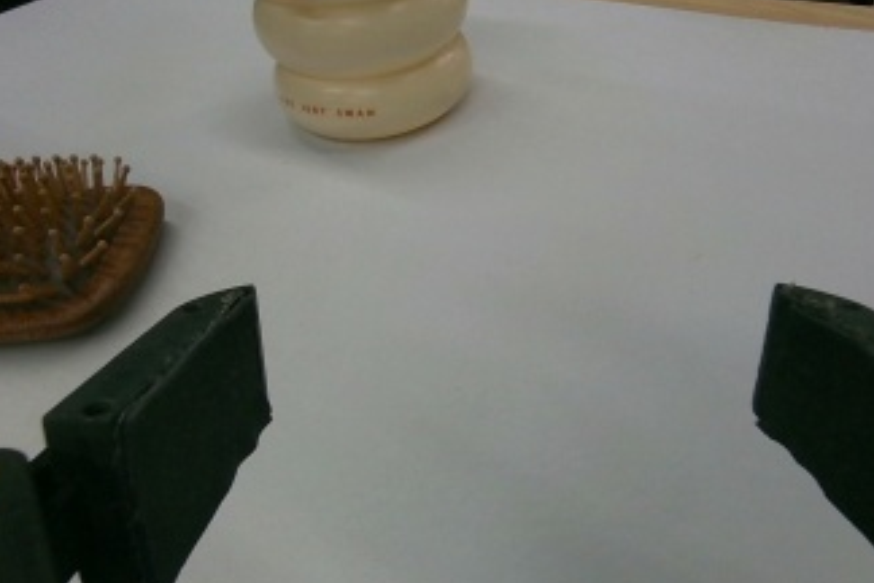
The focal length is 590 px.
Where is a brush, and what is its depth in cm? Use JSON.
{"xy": [12, 257], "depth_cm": 20.4}
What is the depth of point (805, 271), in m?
0.201
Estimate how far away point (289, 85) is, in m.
0.279
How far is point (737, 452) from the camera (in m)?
0.158
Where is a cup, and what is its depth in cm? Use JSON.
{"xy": [362, 44], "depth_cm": 25.1}
